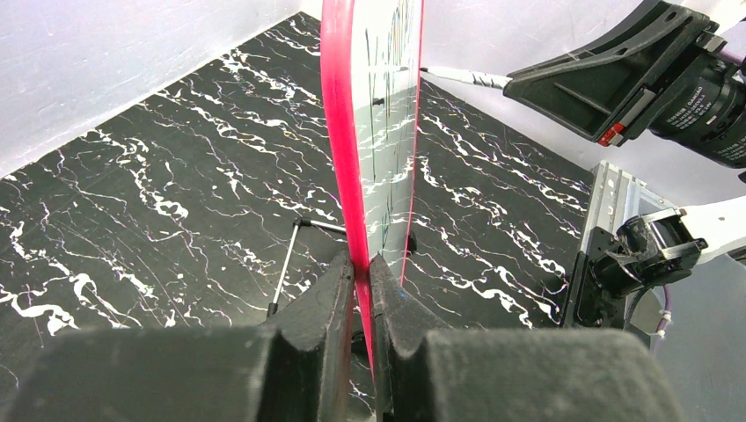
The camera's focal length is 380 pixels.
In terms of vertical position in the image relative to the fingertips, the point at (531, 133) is further up.
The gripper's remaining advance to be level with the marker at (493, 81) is 20 cm.
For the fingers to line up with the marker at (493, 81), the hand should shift 10 cm right.
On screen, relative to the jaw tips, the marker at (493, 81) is higher.
